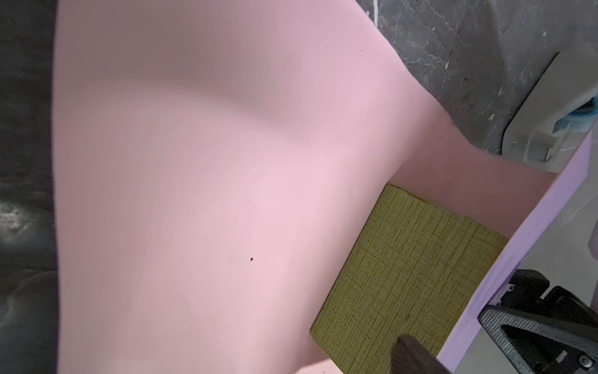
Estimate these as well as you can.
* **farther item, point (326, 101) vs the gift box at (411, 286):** the gift box at (411, 286)
